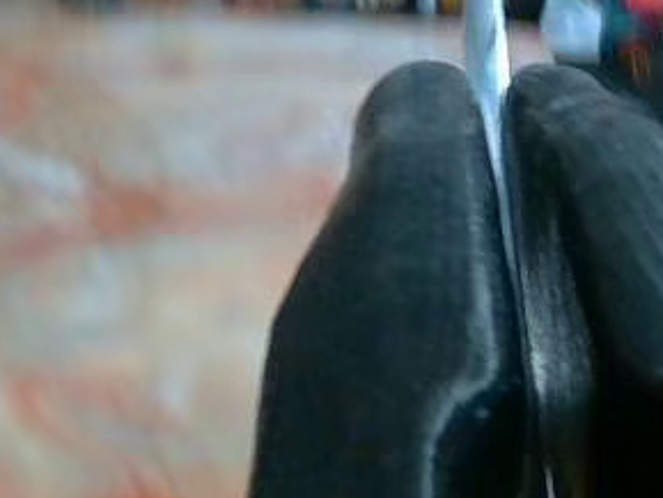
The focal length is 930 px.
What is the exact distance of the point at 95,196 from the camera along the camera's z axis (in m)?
0.53

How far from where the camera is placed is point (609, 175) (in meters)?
0.07

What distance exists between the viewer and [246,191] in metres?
0.54

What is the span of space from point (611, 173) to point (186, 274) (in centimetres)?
38.9

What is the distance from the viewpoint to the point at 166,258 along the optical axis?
0.46m

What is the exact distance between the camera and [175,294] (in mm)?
426

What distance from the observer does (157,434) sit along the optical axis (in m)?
0.33

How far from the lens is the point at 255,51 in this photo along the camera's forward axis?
829 millimetres

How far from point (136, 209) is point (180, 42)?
0.39m

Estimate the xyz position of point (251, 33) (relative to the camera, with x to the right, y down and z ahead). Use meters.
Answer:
(-0.075, -0.204, 0.878)

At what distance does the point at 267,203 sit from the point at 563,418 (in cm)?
46.2

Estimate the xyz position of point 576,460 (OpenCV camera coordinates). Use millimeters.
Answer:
(18, 15, 66)

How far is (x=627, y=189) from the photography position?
0.07 metres

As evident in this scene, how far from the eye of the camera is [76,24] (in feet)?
2.95

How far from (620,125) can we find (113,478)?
0.882ft

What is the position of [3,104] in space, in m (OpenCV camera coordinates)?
(-0.233, -0.104, 0.677)
